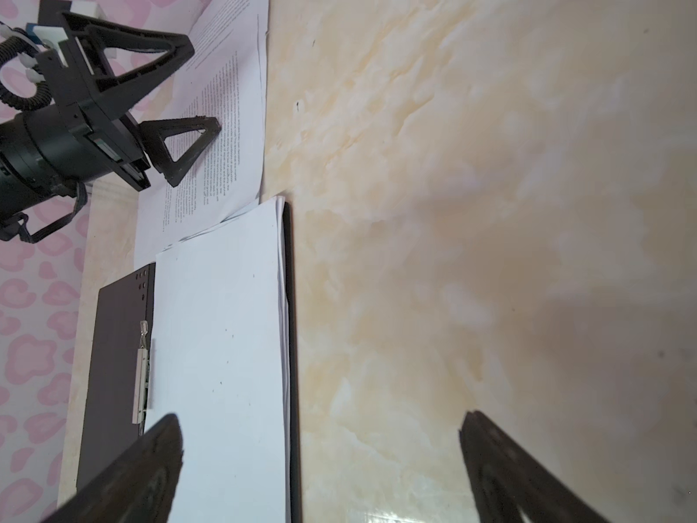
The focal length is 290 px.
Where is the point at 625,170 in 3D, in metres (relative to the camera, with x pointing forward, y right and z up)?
(0.120, 0.103, 0.032)

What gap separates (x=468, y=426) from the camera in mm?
93

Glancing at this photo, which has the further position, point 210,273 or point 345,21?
point 210,273

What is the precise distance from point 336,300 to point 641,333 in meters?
0.132

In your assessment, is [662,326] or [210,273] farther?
[210,273]

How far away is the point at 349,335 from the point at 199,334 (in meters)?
0.169

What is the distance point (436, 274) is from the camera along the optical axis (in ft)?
0.503

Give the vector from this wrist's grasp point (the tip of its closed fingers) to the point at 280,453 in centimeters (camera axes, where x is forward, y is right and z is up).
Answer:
(9.9, -3.6, -7.1)

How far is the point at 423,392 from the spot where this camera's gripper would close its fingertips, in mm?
73

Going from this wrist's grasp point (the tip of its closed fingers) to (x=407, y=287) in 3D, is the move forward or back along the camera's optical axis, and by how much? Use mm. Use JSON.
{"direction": "forward", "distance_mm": 67}

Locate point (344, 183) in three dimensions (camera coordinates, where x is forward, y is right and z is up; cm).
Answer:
(19.6, -0.4, 4.9)

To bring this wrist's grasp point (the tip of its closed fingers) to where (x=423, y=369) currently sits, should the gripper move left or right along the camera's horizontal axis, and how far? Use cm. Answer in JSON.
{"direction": "right", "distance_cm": 4.7}

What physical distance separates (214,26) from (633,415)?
479mm

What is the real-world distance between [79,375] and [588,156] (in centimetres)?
73.0

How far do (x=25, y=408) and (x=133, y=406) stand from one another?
439 mm

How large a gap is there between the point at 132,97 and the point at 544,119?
257mm

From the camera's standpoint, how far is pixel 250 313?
229 millimetres

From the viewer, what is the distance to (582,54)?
0.133 meters

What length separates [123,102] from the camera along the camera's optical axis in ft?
0.643

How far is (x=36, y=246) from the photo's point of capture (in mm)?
577

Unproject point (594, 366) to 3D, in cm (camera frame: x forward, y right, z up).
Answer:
(11.7, 9.0, -3.6)

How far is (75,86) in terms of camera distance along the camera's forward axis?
7.14 inches

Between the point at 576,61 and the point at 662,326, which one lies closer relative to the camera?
the point at 662,326

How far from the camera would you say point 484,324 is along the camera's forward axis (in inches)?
5.44

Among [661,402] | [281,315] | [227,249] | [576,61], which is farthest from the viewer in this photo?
[227,249]

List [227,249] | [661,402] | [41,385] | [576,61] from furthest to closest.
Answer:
[41,385]
[227,249]
[576,61]
[661,402]

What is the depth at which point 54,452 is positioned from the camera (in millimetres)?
534
